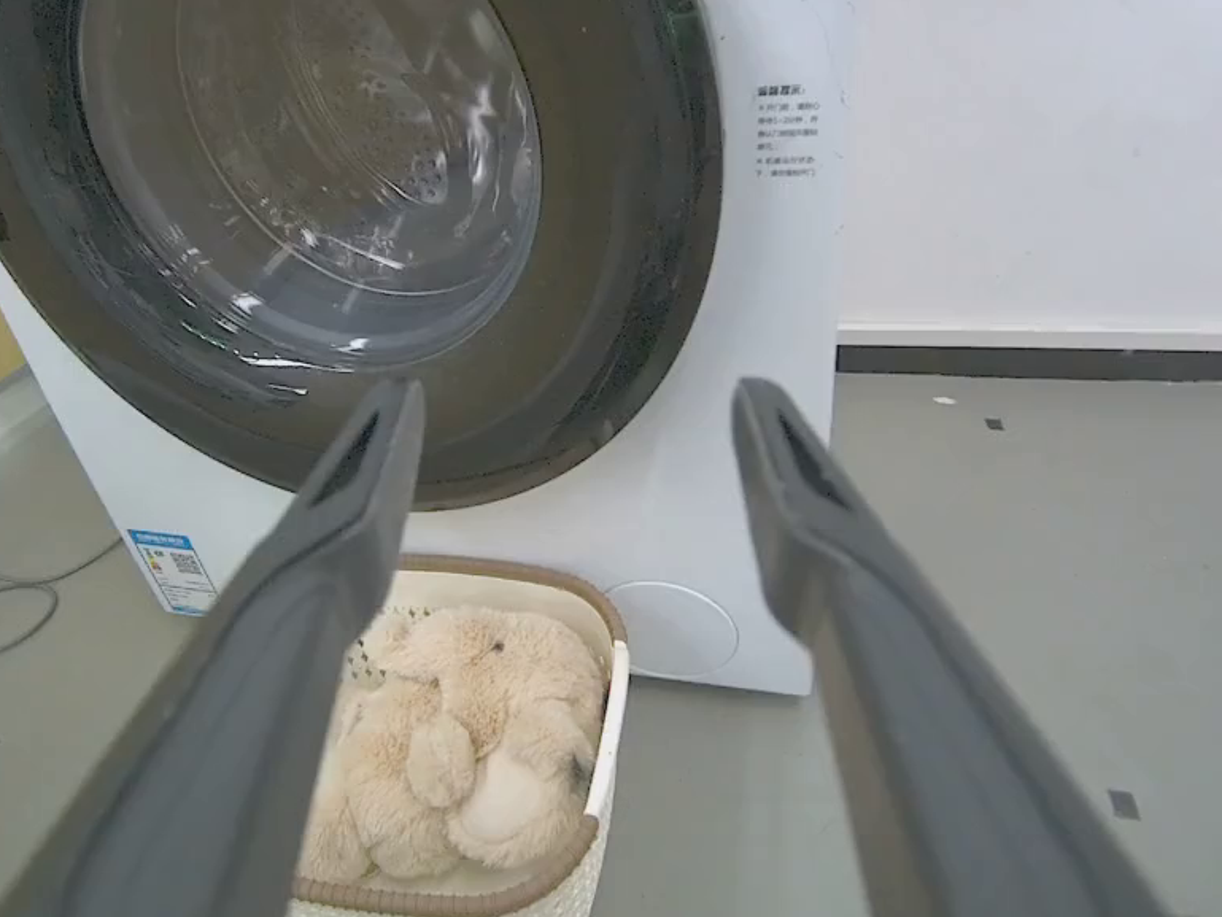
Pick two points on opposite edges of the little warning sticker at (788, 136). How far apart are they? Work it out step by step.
True size ~ 4.5 cm
Edge pixels: (788, 85), (788, 177)
Size in pixels = 177 - 85 = 92 px
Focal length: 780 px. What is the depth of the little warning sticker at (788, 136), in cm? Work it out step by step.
Depth = focal length * true size / size in pixels = 780 * 4.5 / 92 = 38.2 cm
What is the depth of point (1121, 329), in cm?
91.5
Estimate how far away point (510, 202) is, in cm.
47.9
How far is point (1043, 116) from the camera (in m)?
0.821
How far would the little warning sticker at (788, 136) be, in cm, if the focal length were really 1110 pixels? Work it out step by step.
Depth = focal length * true size / size in pixels = 1110 * 4.5 / 92 = 54.3 cm
